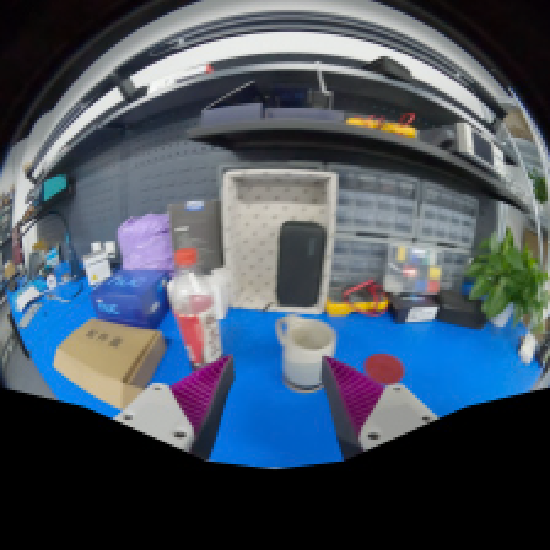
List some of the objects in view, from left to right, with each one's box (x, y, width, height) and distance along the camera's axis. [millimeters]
- blue box: [91, 270, 78, 59]; 400 mm
- purple plastic bag: [118, 214, 56, 59]; 532 mm
- plastic drink bottle: [167, 248, 56, 120]; 266 mm
- black box: [167, 201, 56, 72]; 528 mm
- beige fabric storage bin: [221, 169, 118, 145]; 527 mm
- white mug: [275, 314, 61, 76]; 354 mm
- black case: [277, 221, 50, 86]; 500 mm
- yellow multimeter: [327, 287, 63, 30]; 521 mm
- red round coaster: [363, 354, 42, 31]; 349 mm
- black box: [390, 295, 50, 29]; 473 mm

